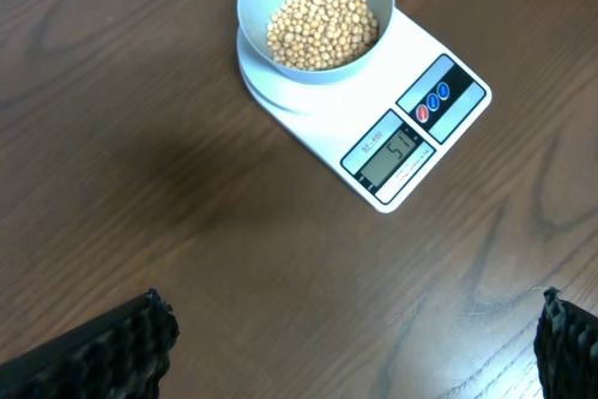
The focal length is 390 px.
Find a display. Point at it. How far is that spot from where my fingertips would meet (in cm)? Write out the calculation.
Where the fingertips would meet: pixel (353, 321), depth ~ 9.5 cm
Display: pixel (398, 147), depth ~ 34.0 cm
Ahead = object depth - fingertip depth = 34.0 - 9.5 = 24.5 cm
Right of the fingertips ~ 3.6 cm
Down from the fingertips ~ -6.5 cm
Straight-line distance = sqrt(ahead**2 + right**2 + down**2) = sqrt(24.5**2 + 3.6**2 + (-6.5)**2) = 25.6 cm
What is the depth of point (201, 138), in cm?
36.1
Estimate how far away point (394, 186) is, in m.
0.335
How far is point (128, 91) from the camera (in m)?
0.371
